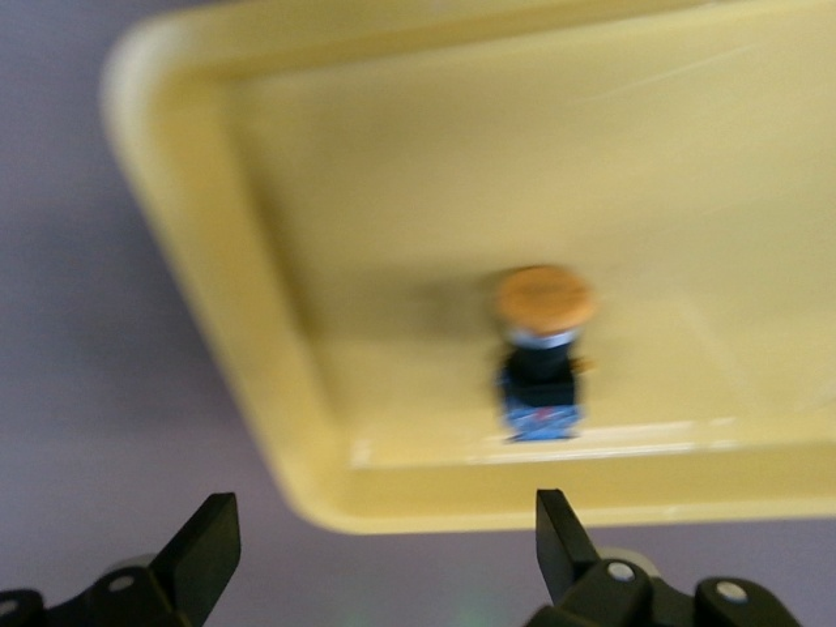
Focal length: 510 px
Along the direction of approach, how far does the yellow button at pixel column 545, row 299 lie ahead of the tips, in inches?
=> approximately 1.9 inches
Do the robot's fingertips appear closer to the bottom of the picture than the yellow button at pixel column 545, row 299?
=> yes
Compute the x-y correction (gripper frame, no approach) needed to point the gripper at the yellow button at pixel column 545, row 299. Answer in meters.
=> right 0.062 meters, then up 0.061 meters
